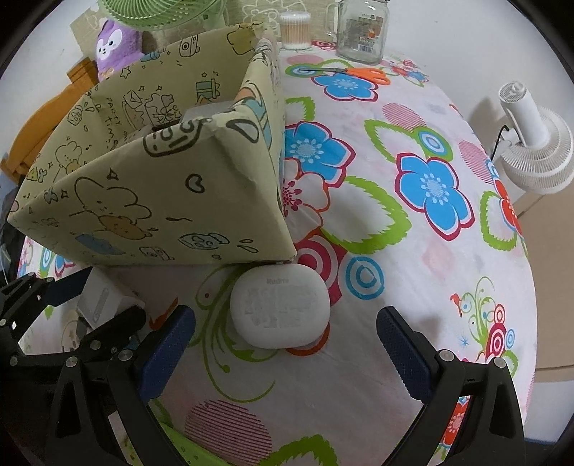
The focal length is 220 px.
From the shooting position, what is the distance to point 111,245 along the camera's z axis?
0.302 ft

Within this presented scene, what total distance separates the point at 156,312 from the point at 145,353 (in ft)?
0.231

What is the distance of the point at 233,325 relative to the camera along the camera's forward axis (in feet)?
0.400

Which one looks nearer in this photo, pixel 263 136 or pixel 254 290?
pixel 263 136

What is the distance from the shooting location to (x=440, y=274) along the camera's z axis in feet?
0.403

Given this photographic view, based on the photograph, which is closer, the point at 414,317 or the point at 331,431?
the point at 331,431

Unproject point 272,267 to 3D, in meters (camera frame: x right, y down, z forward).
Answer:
(-0.007, 0.011, 0.115)

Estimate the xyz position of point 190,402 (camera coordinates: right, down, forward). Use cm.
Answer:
(-6.0, 9.9, 10.3)

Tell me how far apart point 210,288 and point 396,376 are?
12.7 cm

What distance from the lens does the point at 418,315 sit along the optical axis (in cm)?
11.5

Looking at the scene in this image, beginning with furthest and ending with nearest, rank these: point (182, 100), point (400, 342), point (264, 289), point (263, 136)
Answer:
point (182, 100) → point (264, 289) → point (400, 342) → point (263, 136)

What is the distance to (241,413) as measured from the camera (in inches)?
3.96

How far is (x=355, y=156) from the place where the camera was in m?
0.163

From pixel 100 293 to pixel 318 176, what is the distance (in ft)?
0.583

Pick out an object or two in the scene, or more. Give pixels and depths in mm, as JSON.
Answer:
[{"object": "flowered tablecloth", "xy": [395, 251], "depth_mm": 131}]

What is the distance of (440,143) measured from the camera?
0.556 feet

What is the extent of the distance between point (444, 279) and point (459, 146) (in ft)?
0.539

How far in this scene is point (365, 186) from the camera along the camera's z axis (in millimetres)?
151
